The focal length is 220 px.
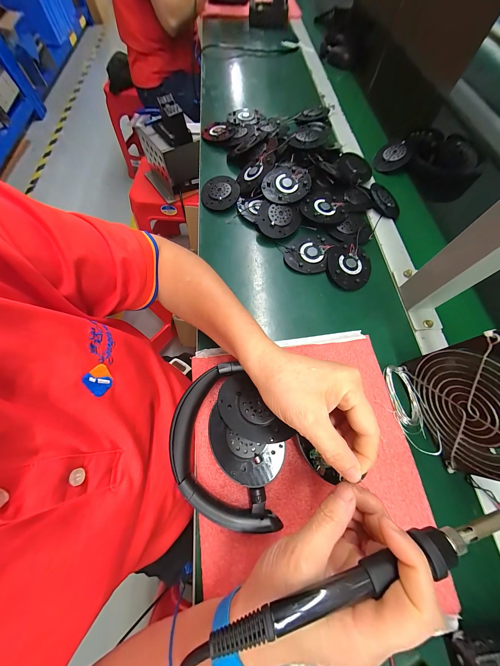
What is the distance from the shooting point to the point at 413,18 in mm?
766

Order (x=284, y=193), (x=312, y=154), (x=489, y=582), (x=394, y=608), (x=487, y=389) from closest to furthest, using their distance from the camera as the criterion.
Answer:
(x=394, y=608)
(x=487, y=389)
(x=489, y=582)
(x=284, y=193)
(x=312, y=154)

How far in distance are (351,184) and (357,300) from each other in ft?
0.748

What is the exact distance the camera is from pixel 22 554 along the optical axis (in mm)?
134

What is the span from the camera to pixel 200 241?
13.96 inches

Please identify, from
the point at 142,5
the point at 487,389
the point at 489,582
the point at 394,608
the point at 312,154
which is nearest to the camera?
the point at 394,608

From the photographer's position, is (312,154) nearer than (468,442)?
No

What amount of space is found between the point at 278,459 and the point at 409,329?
0.822ft

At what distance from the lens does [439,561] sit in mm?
129

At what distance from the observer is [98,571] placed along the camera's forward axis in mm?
182

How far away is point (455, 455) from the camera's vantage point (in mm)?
223

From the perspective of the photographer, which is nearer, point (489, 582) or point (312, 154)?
point (489, 582)

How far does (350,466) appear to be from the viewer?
0.503 feet

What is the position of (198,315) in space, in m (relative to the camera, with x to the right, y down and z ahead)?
(-0.057, -0.020, 0.240)

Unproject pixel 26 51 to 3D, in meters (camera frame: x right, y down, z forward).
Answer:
(-1.487, -1.879, 1.437)

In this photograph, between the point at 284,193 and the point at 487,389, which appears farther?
the point at 284,193

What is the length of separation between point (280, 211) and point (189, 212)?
22.23 inches

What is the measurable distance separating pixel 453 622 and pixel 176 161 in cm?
101.2

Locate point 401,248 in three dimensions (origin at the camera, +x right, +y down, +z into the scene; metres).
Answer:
(0.252, -0.140, 0.357)

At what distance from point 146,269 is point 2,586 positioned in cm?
24.2

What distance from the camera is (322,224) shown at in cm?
35.4

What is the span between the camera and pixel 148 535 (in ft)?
0.879

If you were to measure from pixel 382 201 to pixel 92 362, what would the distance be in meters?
0.484
